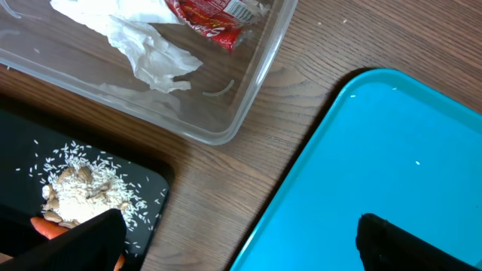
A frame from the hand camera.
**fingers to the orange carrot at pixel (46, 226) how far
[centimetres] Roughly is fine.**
Looks like 35 centimetres.

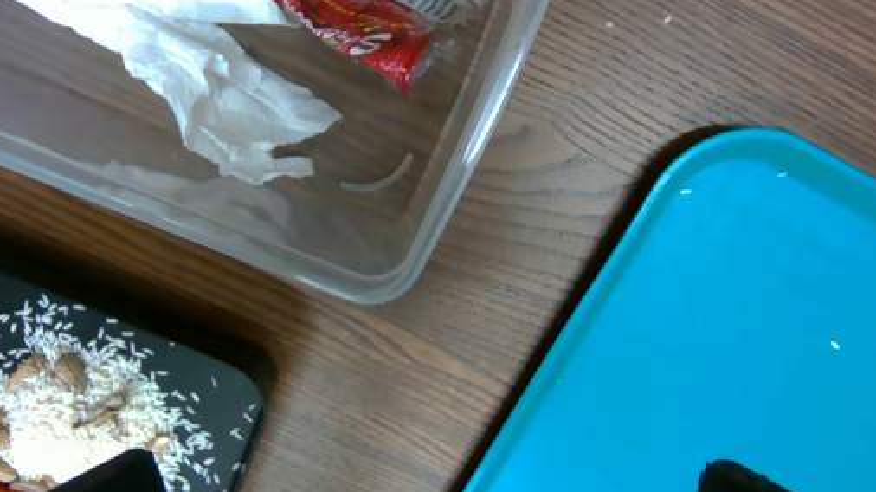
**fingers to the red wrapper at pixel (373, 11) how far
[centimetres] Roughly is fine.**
Looks like 19 centimetres.

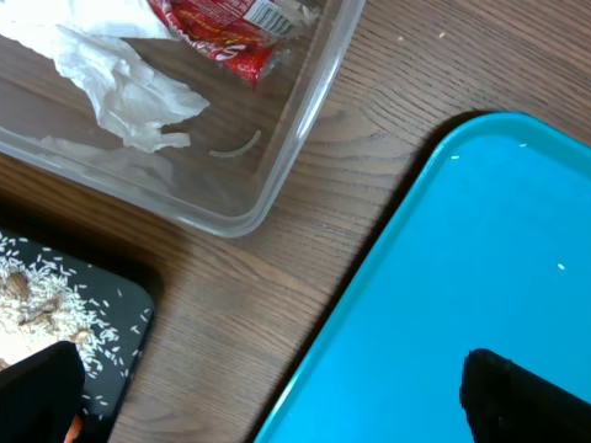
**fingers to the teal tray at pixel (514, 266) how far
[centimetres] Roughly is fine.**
Looks like 26 centimetres.

